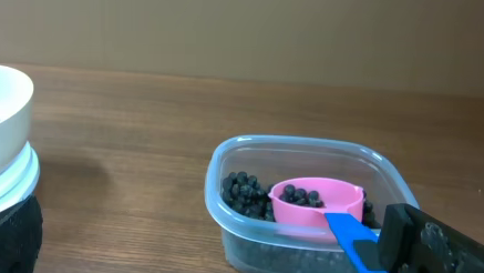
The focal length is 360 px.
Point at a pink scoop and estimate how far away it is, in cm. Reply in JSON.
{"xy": [339, 193], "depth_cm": 31.9}
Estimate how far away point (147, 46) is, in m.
0.622
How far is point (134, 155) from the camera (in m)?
0.425
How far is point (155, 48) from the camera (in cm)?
62.4
